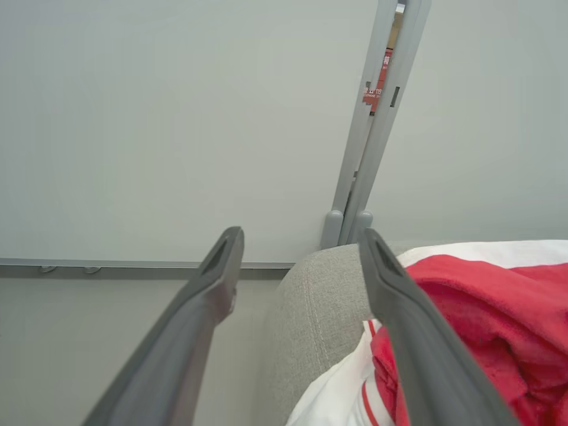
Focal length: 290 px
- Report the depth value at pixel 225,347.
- 600 mm.
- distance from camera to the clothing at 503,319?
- 135 mm.
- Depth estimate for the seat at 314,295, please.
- 313 mm.
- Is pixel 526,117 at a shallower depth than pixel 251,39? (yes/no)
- No.
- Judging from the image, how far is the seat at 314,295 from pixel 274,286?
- 455 mm.
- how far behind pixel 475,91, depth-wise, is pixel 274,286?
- 229 mm.
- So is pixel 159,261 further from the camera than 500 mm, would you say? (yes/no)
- Yes.
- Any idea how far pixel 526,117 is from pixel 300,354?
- 638 mm.
